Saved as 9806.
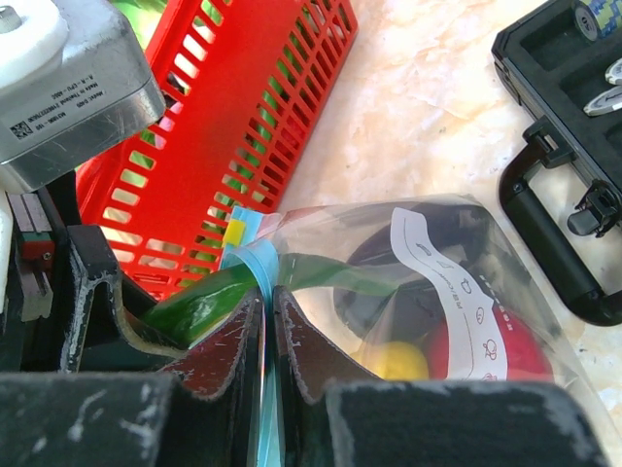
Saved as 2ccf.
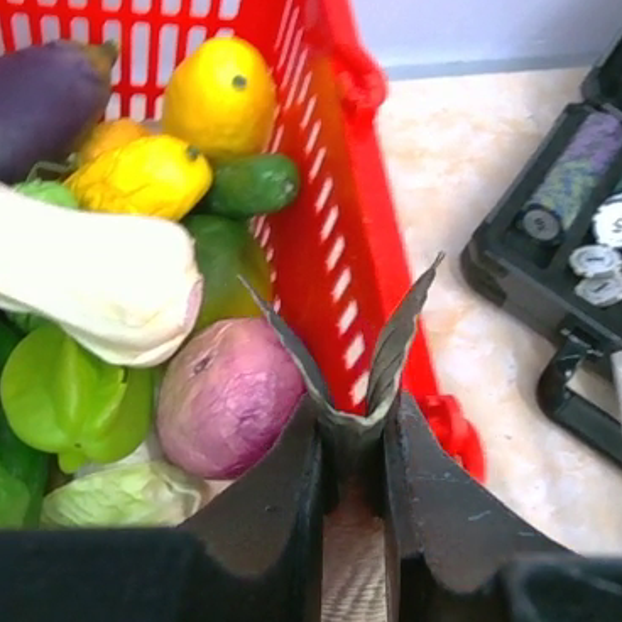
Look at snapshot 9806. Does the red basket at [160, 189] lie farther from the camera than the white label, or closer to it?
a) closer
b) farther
b) farther
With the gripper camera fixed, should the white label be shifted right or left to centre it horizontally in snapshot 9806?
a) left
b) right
b) right
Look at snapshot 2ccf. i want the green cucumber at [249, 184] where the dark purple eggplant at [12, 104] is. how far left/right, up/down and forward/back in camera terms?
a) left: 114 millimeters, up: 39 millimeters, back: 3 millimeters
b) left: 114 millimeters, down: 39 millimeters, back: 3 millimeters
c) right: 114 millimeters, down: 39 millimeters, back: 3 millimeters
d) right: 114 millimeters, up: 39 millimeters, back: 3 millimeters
a) left: 114 millimeters, up: 39 millimeters, back: 3 millimeters
